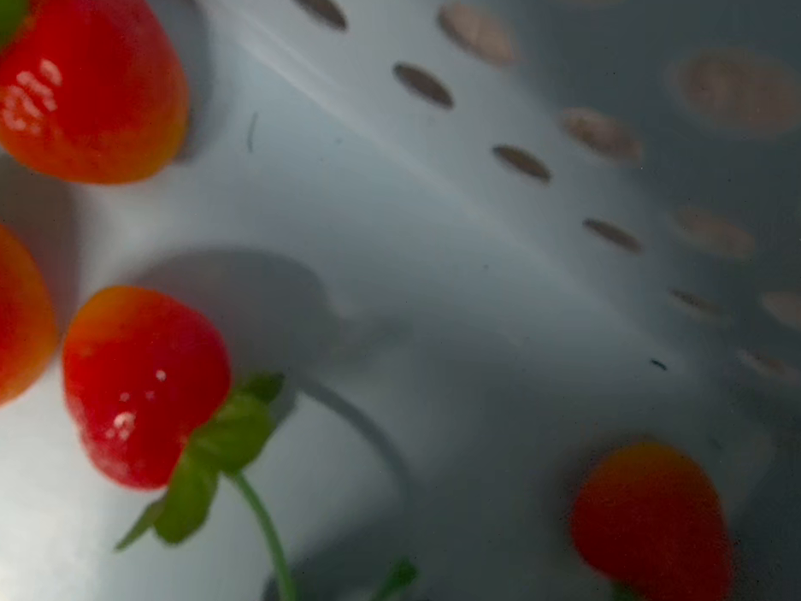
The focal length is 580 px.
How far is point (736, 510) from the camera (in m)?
0.100
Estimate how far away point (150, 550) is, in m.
0.089
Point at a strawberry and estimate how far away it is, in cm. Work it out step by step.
Position in the image: (648, 523)
Endpoints: (625, 585), (702, 471)
Apparent span = √((702 − 625)² + (585 − 471)²) = 138 px
True span ≈ 2.1 cm
Distance from the camera = focal length × true span / apparent span = 580 × 2.1 / 138 = 8.8 cm
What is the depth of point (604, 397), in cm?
9.5
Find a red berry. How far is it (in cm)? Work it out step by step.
Position in the image: (146, 359)
Endpoints: (68, 335), (197, 426)
Apparent span = √((197 − 68)² + (426 − 335)²) = 158 px
True span ≈ 2.0 cm
Distance from the camera = focal length × true span / apparent span = 580 × 2.0 / 158 = 7.3 cm
